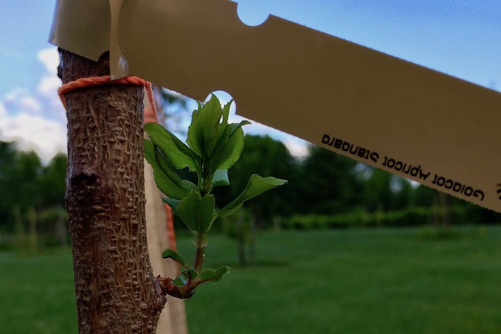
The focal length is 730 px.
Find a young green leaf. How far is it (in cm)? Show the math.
Pixel: (252, 192)
Endpoints: (218, 213), (275, 177)
Size in pixels = sqrt((275 - 218)**2 + (213 - 177)**2) = 67 px
Physical size ~ 1.7 cm
Distance = focal length * physical size / size in pixels = 730 * 1.7 / 67 = 18.5 cm
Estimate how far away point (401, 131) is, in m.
0.169
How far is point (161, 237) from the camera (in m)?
0.255
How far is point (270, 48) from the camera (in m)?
0.172
